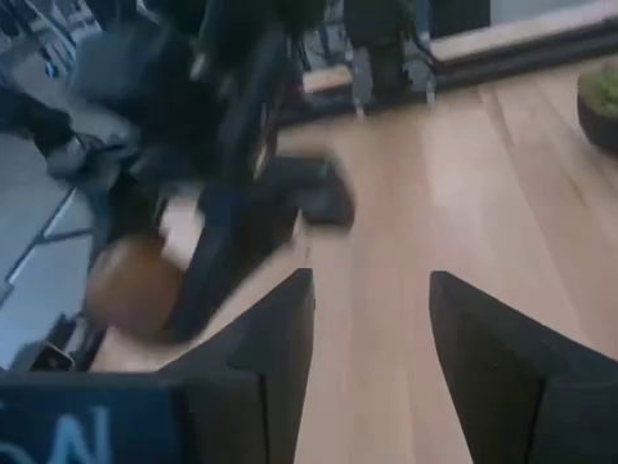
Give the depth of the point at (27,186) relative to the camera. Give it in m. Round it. 2.92 m or so.
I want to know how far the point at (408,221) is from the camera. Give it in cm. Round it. Looks like 44 cm.
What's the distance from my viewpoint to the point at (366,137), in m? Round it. Maybe 0.58 m.
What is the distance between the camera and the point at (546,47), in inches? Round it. Around 23 in.
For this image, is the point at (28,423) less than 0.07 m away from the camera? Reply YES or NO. YES
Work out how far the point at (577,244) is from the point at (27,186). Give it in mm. Roughly 3354 mm in a straight line.
